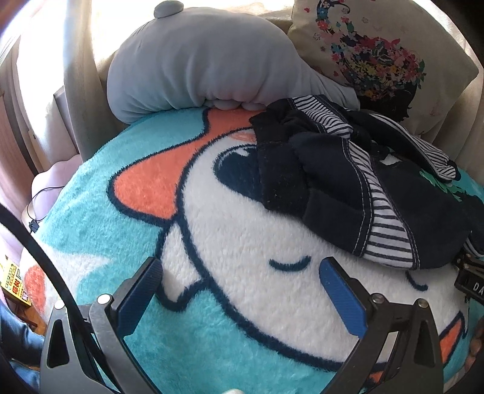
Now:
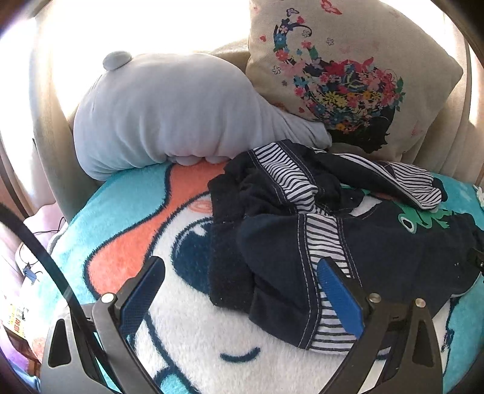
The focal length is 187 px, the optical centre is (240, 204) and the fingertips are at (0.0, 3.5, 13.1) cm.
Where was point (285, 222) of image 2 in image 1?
[332, 138]
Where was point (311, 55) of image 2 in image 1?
[348, 28]
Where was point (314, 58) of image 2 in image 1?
[350, 31]
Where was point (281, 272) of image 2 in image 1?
[336, 173]
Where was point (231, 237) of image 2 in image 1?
[281, 148]
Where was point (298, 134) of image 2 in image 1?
[331, 94]
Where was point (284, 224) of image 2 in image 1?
[331, 140]
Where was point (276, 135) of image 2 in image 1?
[313, 90]
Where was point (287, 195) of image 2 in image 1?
[326, 129]
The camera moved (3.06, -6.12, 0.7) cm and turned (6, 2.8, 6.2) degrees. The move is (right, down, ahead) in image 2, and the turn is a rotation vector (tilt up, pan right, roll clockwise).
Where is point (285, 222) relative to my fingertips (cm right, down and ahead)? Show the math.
Match in image 1: (332, 138)
Lens distortion: too large to triangulate
Depth ~ 13.8 cm
Right of the camera = (x - centre x) * depth / focal length = (285 - 240) * 13.8 / 187 = 3.3 cm
Down from the camera = (y - centre y) * depth / focal length = (222 - 204) * 13.8 / 187 = 1.3 cm
Offset = (right, down, depth) - fingertips = (3.3, 1.3, 13.8) - (0.0, 3.5, 13.1) = (3.3, -2.2, 0.7) cm
Between the fingers? no
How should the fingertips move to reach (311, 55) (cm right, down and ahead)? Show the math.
Match in image 1: (348, 28)
Lens distortion: too large to triangulate
Depth ~ 15.6 cm
Right of the camera ~ 8.3 cm
Down from the camera ~ -17.5 cm
Offset = (right, down, depth) - fingertips = (8.3, -17.5, 15.6) - (0.0, 3.5, 13.1) = (8.3, -21.0, 2.5) cm
Between the fingers? no
